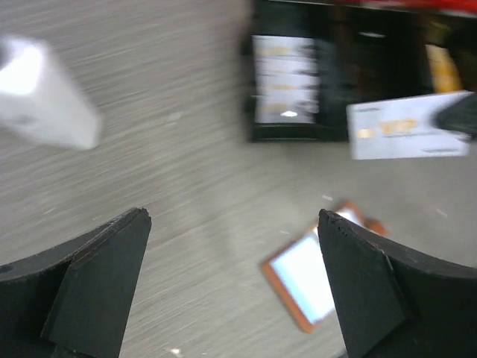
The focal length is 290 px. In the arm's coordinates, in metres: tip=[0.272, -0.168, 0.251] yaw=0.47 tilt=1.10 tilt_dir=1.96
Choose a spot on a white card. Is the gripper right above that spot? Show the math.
White card: pixel (388, 130)
Spot straight below the gripper: (207, 234)
Gap right in the image ≈ 0.140 m
Gap up in the image ≈ 0.080 m
Image right, in the arm's axes = (cos(yaw), sin(yaw)) = (cos(0.47), sin(0.47)) = (0.892, 0.453)
Image up, in the arm's axes = (-sin(yaw), cos(yaw)) = (-0.453, 0.892)
Move = gap right × image right + gap up × image up = 0.140 × (0.892, 0.453) + 0.080 × (-0.453, 0.892) = (0.089, 0.135) m
New position = tip + move = (0.272, -0.168) + (0.089, 0.135) = (0.361, -0.033) m
Distance to move = √(0.089² + 0.135²) = 0.162 m
Lined up (within 0.02 m)? 0.162 ≥ 0.02, so no
